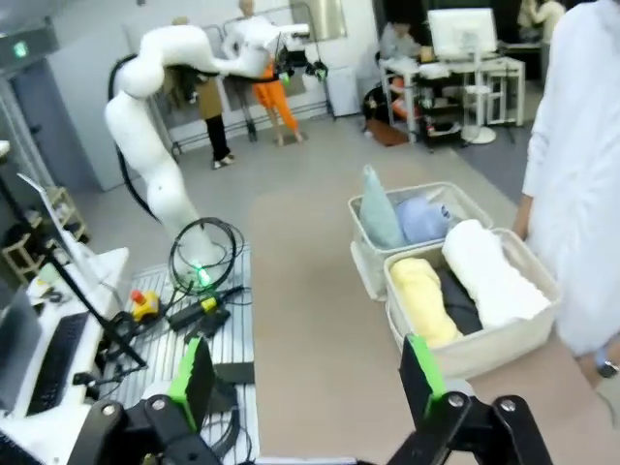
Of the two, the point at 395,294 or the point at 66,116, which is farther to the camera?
the point at 66,116

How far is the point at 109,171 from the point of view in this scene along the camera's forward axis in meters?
4.15

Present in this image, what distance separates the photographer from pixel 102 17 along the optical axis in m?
3.08

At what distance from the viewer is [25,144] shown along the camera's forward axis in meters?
3.10

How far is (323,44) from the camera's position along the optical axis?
3.85m

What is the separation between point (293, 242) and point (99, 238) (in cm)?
310.6

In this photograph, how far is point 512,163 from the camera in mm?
2700

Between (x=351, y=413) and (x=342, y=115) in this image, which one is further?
(x=342, y=115)

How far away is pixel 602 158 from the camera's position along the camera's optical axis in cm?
40.7

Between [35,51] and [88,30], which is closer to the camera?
[35,51]

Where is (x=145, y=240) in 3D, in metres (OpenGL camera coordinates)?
(-1.479, -0.001, -2.924)

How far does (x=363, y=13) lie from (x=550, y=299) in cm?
429.5

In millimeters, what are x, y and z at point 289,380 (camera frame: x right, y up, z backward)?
(-40, -265, -629)

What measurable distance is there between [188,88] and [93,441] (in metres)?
4.03

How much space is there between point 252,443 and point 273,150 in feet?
11.46

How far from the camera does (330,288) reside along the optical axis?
2.613ft

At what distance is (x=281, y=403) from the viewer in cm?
59.2
